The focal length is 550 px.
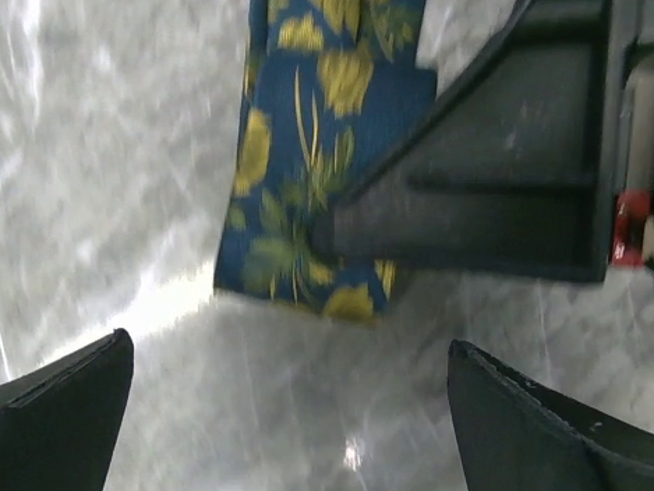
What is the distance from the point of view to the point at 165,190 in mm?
213

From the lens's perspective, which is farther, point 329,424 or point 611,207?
point 329,424

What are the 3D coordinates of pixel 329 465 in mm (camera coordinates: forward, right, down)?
(206, 1, 85)

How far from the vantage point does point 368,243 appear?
0.518ft

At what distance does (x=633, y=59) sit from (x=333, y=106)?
0.077 metres

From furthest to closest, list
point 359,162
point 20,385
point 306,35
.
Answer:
1. point 306,35
2. point 359,162
3. point 20,385

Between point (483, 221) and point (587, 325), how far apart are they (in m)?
0.097

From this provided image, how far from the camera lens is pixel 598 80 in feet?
0.418

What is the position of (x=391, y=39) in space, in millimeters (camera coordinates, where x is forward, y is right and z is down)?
(213, 24, -78)

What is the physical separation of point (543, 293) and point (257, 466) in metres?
0.130

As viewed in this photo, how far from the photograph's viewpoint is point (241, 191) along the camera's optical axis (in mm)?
168

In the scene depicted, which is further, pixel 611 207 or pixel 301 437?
pixel 301 437

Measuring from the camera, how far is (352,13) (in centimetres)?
20.7

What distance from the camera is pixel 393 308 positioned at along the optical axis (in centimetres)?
21.1

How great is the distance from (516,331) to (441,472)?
2.44 inches

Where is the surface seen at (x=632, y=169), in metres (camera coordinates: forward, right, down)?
(0.138, 0.075, -0.019)

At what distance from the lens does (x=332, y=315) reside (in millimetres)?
174

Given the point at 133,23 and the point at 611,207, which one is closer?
the point at 611,207

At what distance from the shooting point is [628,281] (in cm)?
21.4

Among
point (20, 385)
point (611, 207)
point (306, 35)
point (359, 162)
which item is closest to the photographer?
point (20, 385)

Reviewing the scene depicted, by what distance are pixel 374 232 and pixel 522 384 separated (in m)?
0.063

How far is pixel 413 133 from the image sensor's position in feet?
0.484

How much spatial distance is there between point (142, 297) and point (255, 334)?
0.046 metres
